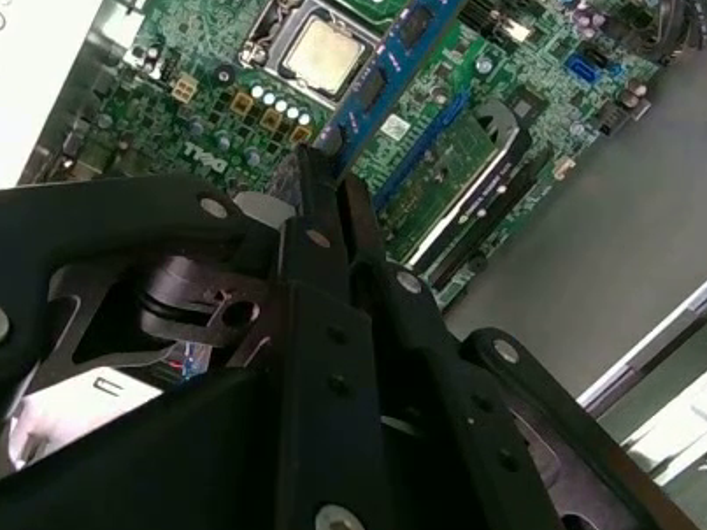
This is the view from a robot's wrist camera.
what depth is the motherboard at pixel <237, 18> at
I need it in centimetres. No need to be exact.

34 centimetres, roughly.

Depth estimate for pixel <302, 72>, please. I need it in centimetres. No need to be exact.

36 centimetres, roughly.

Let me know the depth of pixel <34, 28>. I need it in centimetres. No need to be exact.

20 centimetres from the camera.

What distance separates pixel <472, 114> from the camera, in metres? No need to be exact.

Depth: 0.36 metres.

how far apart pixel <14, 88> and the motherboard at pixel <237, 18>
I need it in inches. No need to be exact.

Best guess: 6 inches.

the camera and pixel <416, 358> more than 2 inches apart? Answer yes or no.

yes

